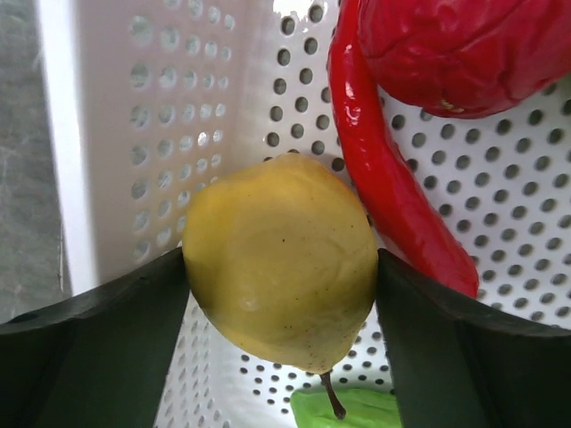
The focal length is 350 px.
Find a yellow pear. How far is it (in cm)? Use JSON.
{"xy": [280, 247], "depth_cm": 10.8}
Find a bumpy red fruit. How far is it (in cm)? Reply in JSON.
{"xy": [457, 58], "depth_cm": 8.4}
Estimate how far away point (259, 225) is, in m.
0.109
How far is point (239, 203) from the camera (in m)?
0.113
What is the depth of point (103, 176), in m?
0.094
